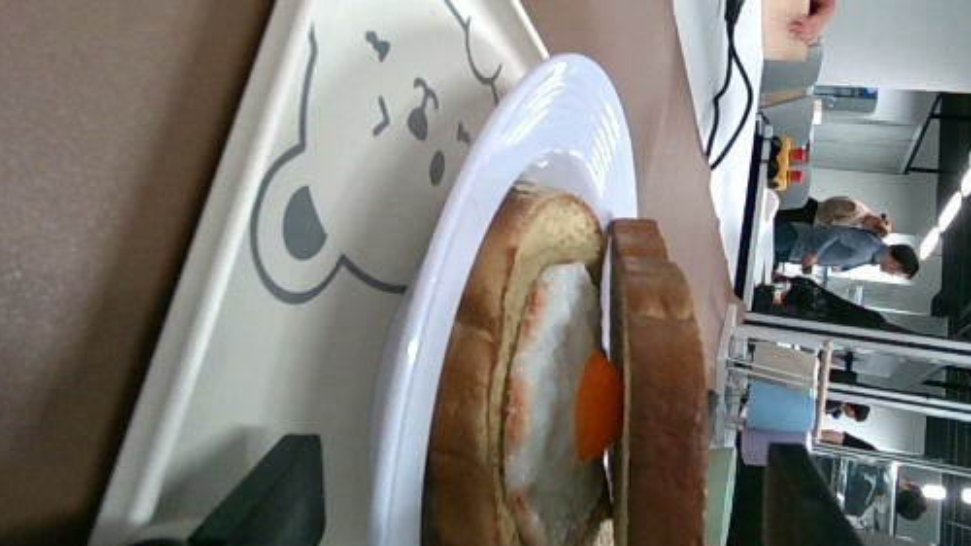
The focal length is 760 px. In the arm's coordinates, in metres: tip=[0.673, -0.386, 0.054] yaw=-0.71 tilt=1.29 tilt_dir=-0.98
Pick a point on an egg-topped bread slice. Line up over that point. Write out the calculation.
Egg-topped bread slice: at (505, 440)
Where the gripper would land: (431, 457)
Gap right in the image ≈ 0.028 m
Gap up in the image ≈ -0.014 m, after correcting for the viewing angle (in raw pixels, the point is above the landing spot)
Image right, in the arm's axes = (cos(yaw), sin(yaw)) = (cos(-0.71), sin(-0.71)) = (0.758, -0.652)
Image up, in the arm's axes = (-sin(yaw), cos(yaw)) = (0.652, 0.758)
Move = gap right × image right + gap up × image up = 0.028 × (0.758, -0.652) + (-0.014) × (0.652, 0.758) = (0.012, -0.029) m
Goal = tip + move = (0.673, -0.386) + (0.012, -0.029) = (0.685, -0.415) m
Distance to move = √(0.012² + (-0.029)²) = 0.031 m
Lined up before the move (within 0.02 m)? 0.031 ≥ 0.02, so no
